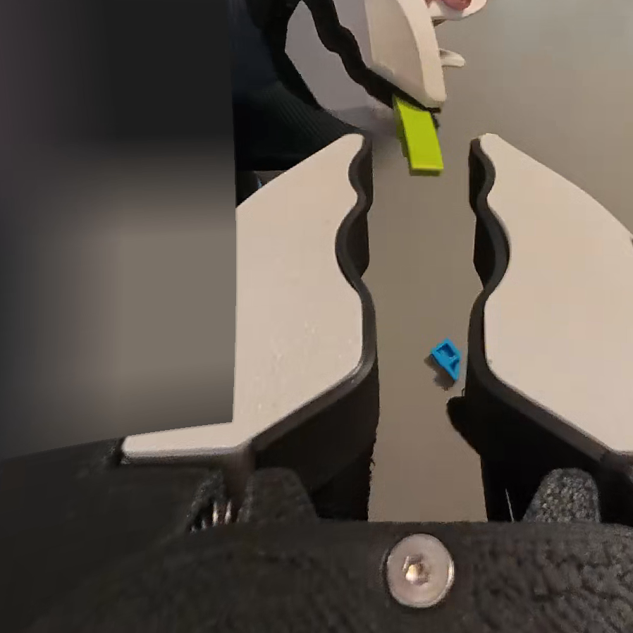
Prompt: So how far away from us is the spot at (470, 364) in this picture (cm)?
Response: Its depth is about 7.5 centimetres.

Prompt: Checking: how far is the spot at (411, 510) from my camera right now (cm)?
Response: The camera is 18.4 centimetres from the spot at (411, 510).

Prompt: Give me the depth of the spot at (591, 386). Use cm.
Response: Looks like 6.8 centimetres.

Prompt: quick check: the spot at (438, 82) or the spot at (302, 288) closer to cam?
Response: That would be the spot at (302, 288).

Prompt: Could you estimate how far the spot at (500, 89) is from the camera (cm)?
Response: Close to 29.0 centimetres.

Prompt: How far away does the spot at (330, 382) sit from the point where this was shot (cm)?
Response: 7.4 centimetres, roughly.

